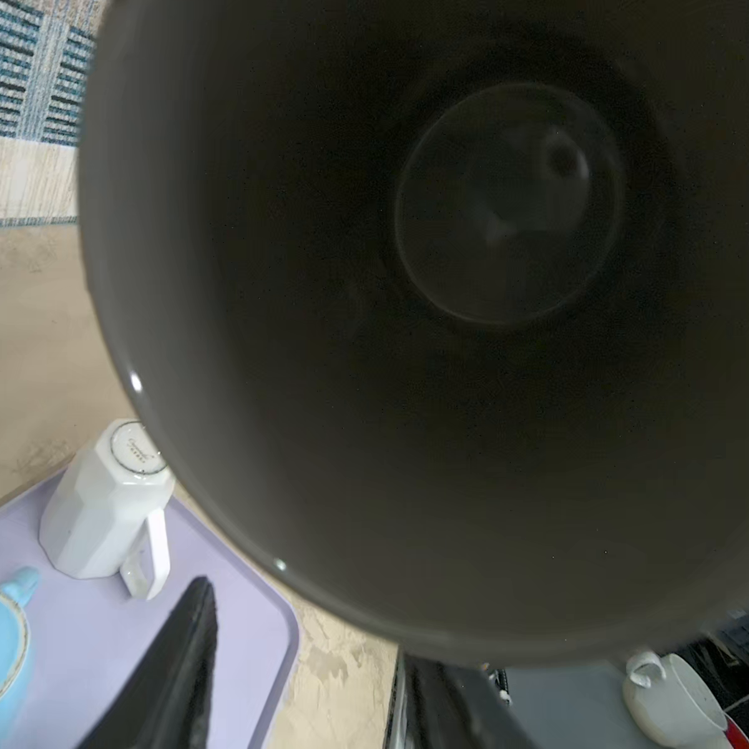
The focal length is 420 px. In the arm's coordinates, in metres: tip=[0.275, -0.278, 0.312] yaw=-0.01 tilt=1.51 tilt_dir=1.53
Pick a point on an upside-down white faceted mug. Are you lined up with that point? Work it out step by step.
Upside-down white faceted mug: pixel (103, 512)
Spot straight below the gripper: below the picture
Error right in the picture: about -0.053 m
Error up in the picture: about 0.151 m
Picture right, in the arm's axes = (cos(yaw), sin(yaw)) = (cos(-0.01), sin(-0.01)) = (1.000, -0.010)
Picture up, in the arm's axes = (-sin(yaw), cos(yaw)) = (0.010, 1.000)
Move = error right * picture right + error up * picture up = -0.053 * (1.000, -0.010) + 0.151 * (0.010, 1.000) = (-0.051, 0.152) m
New position = tip + move = (0.275, -0.278) + (-0.051, 0.152) = (0.224, -0.126) m
Distance to move = sqrt((-0.051)^2 + 0.152^2) = 0.160 m
Lined up (within 0.02 m)? 0.160 >= 0.02, so no
